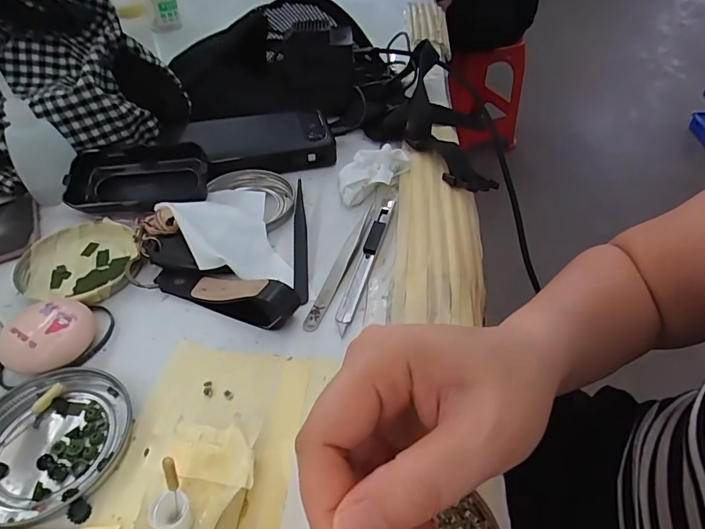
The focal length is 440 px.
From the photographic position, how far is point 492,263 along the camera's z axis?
151.4 cm

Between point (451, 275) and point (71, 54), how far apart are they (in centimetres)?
37.6

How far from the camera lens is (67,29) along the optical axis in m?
0.38

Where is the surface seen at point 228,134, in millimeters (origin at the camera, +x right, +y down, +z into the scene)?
(-116, -121, 417)

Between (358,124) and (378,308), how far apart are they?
224 millimetres

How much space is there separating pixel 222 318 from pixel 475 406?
0.628 feet

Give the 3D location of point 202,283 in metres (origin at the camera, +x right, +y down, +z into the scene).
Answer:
(-0.102, 0.013, 0.305)

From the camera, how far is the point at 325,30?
47.4 cm

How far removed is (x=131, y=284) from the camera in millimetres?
305

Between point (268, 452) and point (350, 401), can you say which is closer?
point (350, 401)

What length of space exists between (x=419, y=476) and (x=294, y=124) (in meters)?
0.36

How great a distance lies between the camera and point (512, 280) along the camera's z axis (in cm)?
154.6

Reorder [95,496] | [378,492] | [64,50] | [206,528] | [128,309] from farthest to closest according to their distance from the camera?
[64,50] > [128,309] > [95,496] > [206,528] > [378,492]

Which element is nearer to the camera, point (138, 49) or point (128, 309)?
point (128, 309)

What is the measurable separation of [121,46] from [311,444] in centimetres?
40.4

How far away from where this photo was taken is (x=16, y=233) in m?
0.34

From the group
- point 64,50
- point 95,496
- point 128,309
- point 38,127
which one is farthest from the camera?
point 64,50

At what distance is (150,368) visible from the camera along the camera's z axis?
269mm

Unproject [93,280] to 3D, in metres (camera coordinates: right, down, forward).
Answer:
(-0.183, 0.011, 0.319)

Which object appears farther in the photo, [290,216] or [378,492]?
[290,216]

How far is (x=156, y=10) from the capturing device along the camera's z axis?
2.155 feet

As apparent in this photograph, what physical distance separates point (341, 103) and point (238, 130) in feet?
0.45

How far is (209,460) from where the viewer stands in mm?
196
